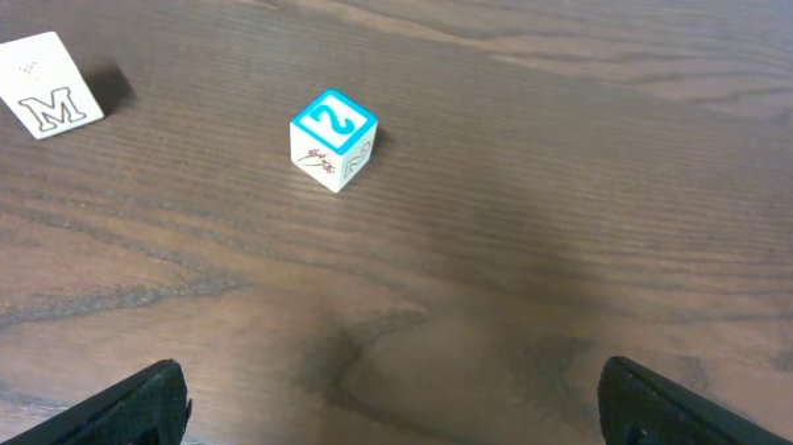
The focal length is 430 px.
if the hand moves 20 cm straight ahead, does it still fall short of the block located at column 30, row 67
No.
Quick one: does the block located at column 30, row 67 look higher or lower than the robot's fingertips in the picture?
Higher.
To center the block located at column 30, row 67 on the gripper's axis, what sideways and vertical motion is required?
Left 15.3 cm, up 6.1 cm.
